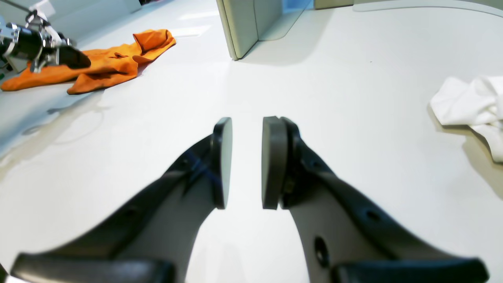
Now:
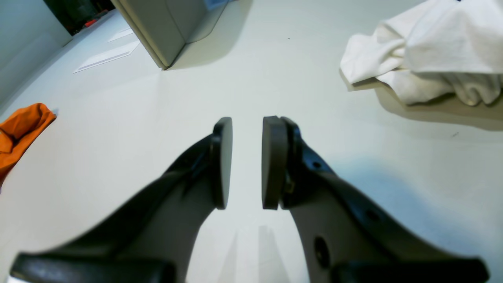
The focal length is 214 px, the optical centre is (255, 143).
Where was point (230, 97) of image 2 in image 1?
[304, 105]
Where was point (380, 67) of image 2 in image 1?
[477, 117]
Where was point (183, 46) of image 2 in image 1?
[255, 42]
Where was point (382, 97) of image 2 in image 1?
[471, 147]
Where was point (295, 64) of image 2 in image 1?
[376, 89]
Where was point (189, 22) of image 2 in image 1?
[265, 20]
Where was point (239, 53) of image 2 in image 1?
[315, 63]
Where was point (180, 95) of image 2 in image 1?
[251, 89]
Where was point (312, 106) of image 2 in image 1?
[392, 136]
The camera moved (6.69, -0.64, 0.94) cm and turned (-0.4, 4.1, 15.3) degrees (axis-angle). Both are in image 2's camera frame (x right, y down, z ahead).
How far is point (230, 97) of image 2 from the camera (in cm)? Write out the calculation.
Same point in image 1: (304, 105)
Lens distortion: small
With the camera's turn undone = (304, 105) rotated by (0.4, -4.1, -15.3) degrees = (277, 94)
Parallax in x = 277 - 230 = 47 px
Pixels from centre = 277 - 255 = 22 px
Depth = (focal length * move right - pixels from centre * move ahead) / parallax = (214 * 6.69 - 22 * 0.94) / 47 = (1431.66 - 20.68) / 47 = 1410.98 / 47 = 30.0 cm
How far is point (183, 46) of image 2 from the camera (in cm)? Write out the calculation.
Same point in image 1: (255, 42)
Lens distortion: small
With the camera's turn undone = (255, 42) rotated by (0.4, -4.1, -15.3) degrees = (213, 45)
Parallax in x = 213 - 183 = 30 px
Pixels from centre = 213 - 255 = -42 px
Depth = (focal length * move right - pixels from centre * move ahead) / parallax = (214 * 6.69 - (-42) * 0.94) / 30 = (1431.66 - (-39.48)) / 30 = 1471.14 / 30 = 49.0 cm
